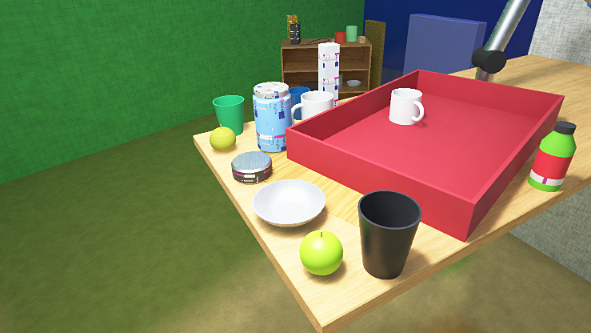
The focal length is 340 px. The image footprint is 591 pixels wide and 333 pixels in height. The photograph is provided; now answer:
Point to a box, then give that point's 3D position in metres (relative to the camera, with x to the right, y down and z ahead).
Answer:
(329,69), at (0.088, -0.256, 0.889)

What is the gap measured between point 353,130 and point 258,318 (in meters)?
1.000

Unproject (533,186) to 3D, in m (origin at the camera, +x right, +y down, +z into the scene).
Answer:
(0.457, 0.037, 0.654)

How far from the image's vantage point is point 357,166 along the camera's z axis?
636 millimetres

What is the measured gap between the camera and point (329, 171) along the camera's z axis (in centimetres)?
69.6

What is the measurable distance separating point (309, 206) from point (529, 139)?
0.451 meters

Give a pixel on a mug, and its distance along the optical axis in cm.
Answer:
(406, 106), 88.1 cm

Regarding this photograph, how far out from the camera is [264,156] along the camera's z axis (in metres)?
0.723

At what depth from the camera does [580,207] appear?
59.77 inches

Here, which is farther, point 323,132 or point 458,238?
point 323,132

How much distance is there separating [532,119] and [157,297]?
161.6cm

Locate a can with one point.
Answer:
(252,167)

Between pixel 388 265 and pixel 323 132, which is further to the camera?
pixel 323 132

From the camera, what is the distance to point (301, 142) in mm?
724

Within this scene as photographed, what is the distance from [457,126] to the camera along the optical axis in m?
0.886

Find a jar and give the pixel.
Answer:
[272, 115]

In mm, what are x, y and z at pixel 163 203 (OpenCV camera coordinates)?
(-844, 235, 2206)

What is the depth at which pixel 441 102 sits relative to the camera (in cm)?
103.9

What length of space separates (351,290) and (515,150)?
16.32 inches

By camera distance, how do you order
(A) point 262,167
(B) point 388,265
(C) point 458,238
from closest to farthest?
(B) point 388,265
(C) point 458,238
(A) point 262,167

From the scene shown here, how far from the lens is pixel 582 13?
129.8 centimetres
